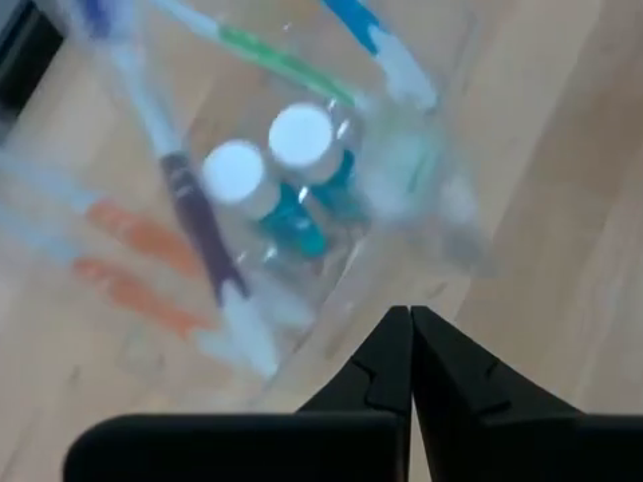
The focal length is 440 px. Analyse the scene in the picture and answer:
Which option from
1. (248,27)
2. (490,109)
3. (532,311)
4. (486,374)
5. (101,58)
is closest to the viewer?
(486,374)

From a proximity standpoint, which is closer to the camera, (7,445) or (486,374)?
(486,374)

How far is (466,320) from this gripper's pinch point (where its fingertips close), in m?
0.122

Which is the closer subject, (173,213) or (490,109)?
(490,109)

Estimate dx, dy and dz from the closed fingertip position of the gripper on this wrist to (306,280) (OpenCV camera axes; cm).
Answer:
(-2.9, 0.1, 13.0)

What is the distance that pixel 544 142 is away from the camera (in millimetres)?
219

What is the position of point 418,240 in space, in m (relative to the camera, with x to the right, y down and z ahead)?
(0.052, 0.000, 0.227)

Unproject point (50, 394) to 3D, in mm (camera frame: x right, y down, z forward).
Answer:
(-155, 88, 263)

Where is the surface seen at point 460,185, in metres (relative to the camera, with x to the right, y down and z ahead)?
(0.074, -0.030, 0.226)

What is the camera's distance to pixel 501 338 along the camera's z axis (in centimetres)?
21.0

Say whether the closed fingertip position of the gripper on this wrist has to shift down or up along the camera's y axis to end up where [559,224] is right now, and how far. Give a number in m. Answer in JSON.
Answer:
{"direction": "up", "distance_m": 0.029}

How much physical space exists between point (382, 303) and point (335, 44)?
0.153 meters

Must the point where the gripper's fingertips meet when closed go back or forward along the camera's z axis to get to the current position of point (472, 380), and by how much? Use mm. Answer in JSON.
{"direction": "back", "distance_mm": 43}

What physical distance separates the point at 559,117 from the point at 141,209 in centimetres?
24.2

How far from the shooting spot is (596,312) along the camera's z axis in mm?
201

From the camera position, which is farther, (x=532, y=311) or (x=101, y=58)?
(x=101, y=58)

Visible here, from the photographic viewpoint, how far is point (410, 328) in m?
0.089

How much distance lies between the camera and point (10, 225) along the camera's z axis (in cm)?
28.7

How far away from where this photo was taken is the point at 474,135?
0.749ft

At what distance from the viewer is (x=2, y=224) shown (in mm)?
289

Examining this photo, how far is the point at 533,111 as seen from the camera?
223 mm

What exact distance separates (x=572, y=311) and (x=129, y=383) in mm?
241

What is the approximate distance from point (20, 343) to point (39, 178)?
100 mm

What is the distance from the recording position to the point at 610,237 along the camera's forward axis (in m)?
0.205

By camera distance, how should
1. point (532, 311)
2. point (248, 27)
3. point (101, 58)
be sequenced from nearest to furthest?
1. point (532, 311)
2. point (248, 27)
3. point (101, 58)

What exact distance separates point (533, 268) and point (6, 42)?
0.337 metres

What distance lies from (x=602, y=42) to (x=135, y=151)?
274 millimetres
